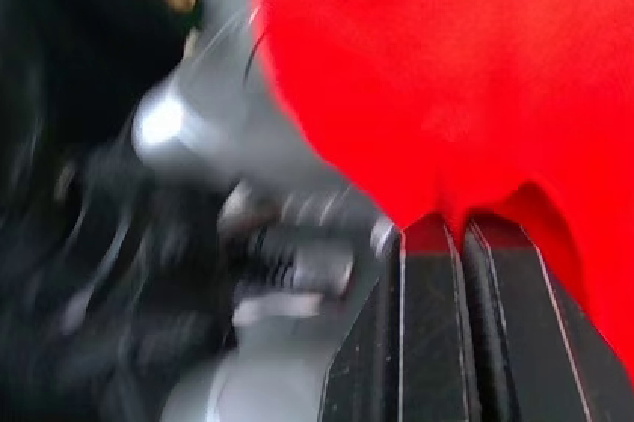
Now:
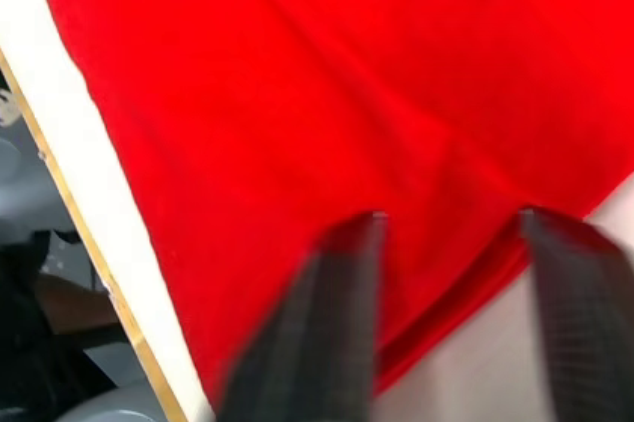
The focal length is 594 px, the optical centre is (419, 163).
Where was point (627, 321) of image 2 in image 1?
on the gripper
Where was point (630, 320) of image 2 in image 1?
on the gripper
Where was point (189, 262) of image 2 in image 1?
hidden
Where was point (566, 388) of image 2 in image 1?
on the gripper
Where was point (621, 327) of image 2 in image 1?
on the gripper
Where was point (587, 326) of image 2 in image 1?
on the gripper
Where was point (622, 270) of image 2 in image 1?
on the gripper
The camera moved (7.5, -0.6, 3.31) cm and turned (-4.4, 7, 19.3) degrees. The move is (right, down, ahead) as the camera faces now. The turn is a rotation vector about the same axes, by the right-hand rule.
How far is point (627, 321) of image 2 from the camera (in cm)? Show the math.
In image 1: it moves with the camera, so can't triangulate
Estimated depth ≈ 6.7 cm
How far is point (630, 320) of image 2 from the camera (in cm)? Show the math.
In image 1: it moves with the camera, so can't triangulate
Estimated depth ≈ 6.7 cm
